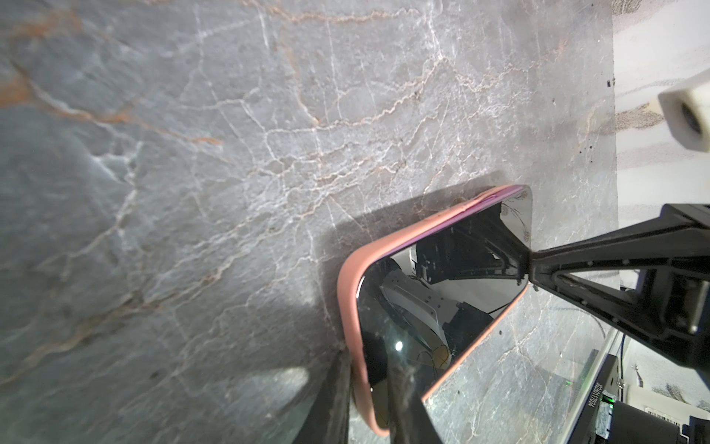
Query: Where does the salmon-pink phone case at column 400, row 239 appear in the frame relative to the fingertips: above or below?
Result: above
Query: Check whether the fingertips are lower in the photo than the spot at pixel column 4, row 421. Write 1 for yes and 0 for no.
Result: 0
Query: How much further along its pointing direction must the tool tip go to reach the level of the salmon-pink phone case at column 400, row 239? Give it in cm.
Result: about 2.7 cm
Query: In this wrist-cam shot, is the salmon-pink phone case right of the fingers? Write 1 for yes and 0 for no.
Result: 1
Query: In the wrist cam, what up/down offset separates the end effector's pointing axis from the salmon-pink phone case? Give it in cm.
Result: up: 3.5 cm
